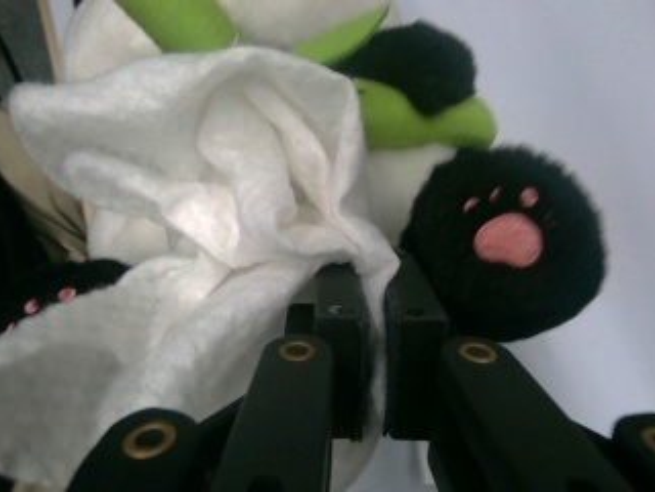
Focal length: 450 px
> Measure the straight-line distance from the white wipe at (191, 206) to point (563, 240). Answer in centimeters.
9.2 centimeters.
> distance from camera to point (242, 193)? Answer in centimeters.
9.4 centimeters.
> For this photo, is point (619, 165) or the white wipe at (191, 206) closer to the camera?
The white wipe at (191, 206).
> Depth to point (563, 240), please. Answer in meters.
0.113 meters.
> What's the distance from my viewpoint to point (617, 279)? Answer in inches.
8.8 inches.
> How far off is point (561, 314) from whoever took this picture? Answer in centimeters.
11.3 centimeters.
